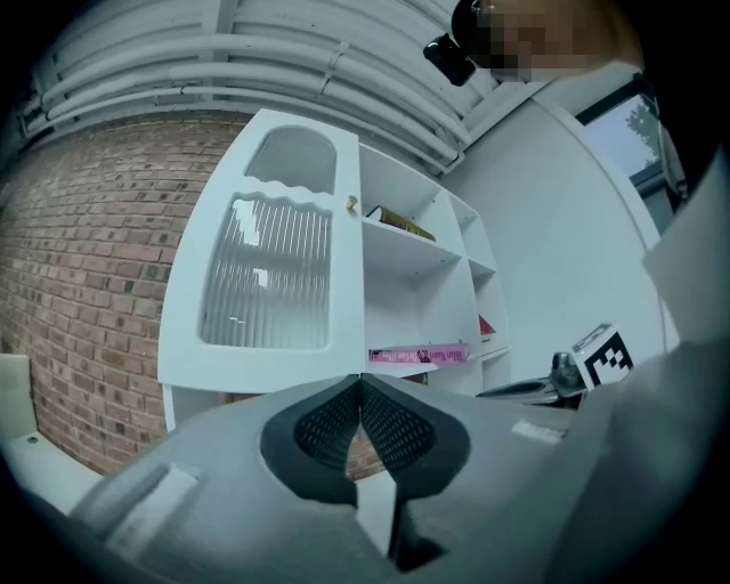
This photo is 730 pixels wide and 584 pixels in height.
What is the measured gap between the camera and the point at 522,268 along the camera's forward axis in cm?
79.2

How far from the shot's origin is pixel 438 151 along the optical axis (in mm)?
948

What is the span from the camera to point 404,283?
2.265ft

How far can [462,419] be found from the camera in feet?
0.163

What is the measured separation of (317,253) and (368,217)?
0.205 m

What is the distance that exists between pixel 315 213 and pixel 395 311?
0.453 m

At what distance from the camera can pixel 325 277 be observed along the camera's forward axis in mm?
279

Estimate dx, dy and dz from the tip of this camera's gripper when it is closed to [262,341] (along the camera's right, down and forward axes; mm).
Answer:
(-147, 20, 105)

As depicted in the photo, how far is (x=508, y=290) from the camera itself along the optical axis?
868mm

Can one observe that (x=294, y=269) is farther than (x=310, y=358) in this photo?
Yes

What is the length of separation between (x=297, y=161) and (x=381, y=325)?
1.758 feet

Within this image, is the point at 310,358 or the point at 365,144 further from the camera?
the point at 365,144

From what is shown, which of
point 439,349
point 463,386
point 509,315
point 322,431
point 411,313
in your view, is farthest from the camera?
point 509,315

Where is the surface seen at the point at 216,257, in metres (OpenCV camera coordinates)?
(-0.215, -0.047, 0.205)

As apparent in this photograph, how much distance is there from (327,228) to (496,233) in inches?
45.76

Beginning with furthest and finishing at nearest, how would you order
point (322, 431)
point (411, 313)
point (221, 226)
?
1. point (411, 313)
2. point (221, 226)
3. point (322, 431)

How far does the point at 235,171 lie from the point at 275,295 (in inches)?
9.86

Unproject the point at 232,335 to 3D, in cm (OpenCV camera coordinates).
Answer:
(-17.7, 6.3, 19.6)

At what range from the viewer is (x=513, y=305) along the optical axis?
2.715 feet

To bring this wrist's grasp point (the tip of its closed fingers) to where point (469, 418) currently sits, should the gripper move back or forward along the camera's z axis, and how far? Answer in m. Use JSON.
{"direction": "back", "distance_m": 0.061}

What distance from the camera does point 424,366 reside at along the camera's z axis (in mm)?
340

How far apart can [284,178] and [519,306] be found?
1.216m

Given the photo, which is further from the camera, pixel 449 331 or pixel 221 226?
pixel 449 331

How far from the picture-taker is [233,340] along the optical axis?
0.195 m

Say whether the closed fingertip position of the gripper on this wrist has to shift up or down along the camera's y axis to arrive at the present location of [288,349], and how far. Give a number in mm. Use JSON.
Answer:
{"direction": "down", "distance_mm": 29}

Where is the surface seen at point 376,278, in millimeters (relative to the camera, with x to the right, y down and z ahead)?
(50, -38, 634)

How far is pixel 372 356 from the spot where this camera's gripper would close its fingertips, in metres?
0.359
